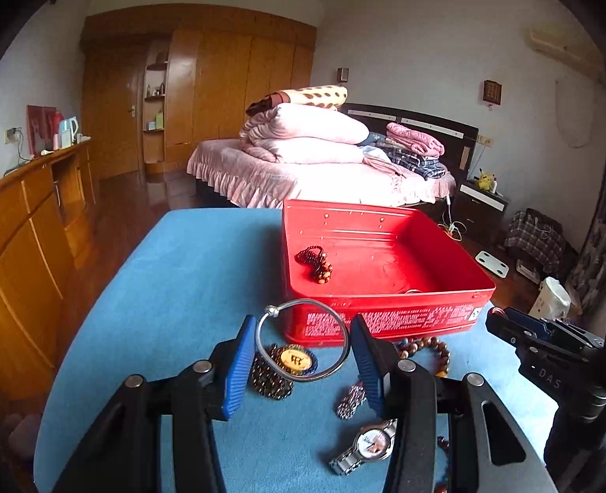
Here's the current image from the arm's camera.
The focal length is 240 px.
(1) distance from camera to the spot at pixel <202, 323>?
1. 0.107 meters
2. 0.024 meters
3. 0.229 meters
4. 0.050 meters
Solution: 3
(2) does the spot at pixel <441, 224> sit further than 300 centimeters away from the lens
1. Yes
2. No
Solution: 2
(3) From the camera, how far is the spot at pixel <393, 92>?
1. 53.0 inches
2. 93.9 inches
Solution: 2
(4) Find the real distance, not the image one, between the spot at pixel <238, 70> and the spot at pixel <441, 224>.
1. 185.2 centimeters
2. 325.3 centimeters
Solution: 2
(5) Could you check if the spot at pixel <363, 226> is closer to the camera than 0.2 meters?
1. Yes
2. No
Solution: 2
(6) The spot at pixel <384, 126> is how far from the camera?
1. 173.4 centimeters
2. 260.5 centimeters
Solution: 2
